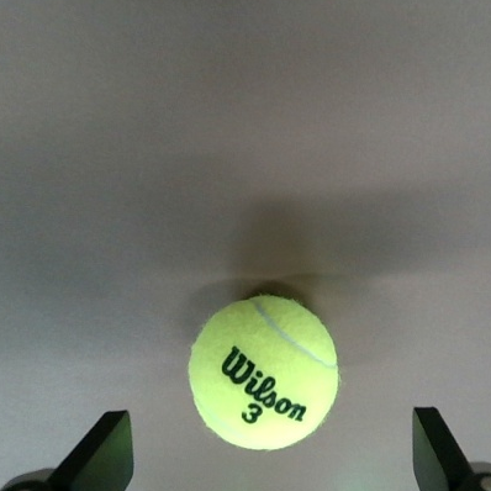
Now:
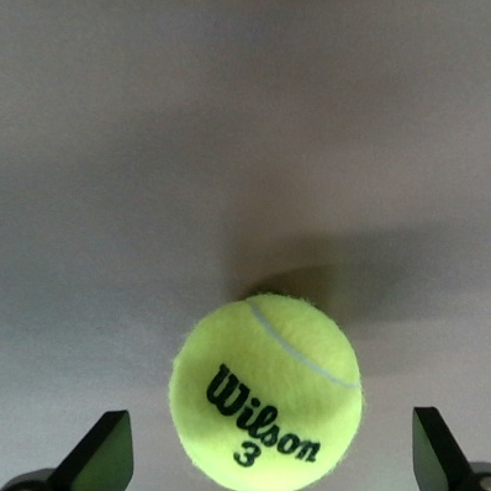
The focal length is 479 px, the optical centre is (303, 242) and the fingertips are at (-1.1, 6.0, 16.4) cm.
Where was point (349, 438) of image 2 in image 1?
[328, 405]
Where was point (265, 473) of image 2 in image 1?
[265, 428]
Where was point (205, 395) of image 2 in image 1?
[220, 369]
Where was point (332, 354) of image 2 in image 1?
[316, 341]
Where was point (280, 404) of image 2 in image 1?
[277, 376]
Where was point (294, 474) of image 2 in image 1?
[286, 430]
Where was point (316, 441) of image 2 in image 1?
[303, 404]
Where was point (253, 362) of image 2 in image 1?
[257, 345]
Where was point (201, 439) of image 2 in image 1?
[215, 403]
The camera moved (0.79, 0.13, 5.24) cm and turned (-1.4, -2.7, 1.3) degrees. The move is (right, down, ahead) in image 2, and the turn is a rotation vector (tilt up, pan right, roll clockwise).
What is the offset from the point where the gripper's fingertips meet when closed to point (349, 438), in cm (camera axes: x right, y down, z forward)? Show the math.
Same point in image 1: (328, 405)
Lens distortion: small
Without the rotation = (328, 405) rotated by (1.4, 2.7, -1.3) degrees = (354, 392)
Parallax in y = 392 - 438 = -46 px
Pixels from centre = 392 - 242 = 150 px
Depth = (focal length · move down - pixels from centre · move ahead) / parallax = (479 · 0.13 - 150 · 5.24) / (-46) = (62.27 - 786) / (-46) = -723.73 / (-46) = 15.7 cm
Right of the camera = (x - centre x) · depth / focal length = (349 - 303) · 15.7 / 479 = 1.5 cm
Down from the camera = (y - centre y) · depth / focal length = (438 - 242) · 15.7 / 479 = 6.4 cm
Offset = (right, down, depth) - fingertips = (1.5, 6.4, 15.7) - (-1.1, 6.0, 16.4) = (2.6, 0.4, -0.7) cm
Between the fingers? maybe
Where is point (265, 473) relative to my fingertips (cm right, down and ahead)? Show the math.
Same point in image 1: (265, 428)
Lens distortion: small
Without the rotation = (265, 428) rotated by (1.4, 2.7, -1.3) degrees = (292, 415)
Parallax in y = 415 - 473 = -58 px
Pixels from centre = 415 - 242 = 173 px
Depth = (focal length · move down - pixels from centre · move ahead) / parallax = (479 · 0.13 - 173 · 5.24) / (-58) = (62.27 - 906.52) / (-58) = -844.25 / (-58) = 14.6 cm
Right of the camera = (x - centre x) · depth / focal length = (265 - 303) · 14.6 / 479 = -1.2 cm
Down from the camera = (y - centre y) · depth / focal length = (473 - 242) · 14.6 / 479 = 7.0 cm
Offset = (right, down, depth) - fingertips = (-1.2, 7.0, 14.6) - (-1.1, 6.0, 16.4) = (-0.1, 1.0, -1.8) cm
Between the fingers? yes
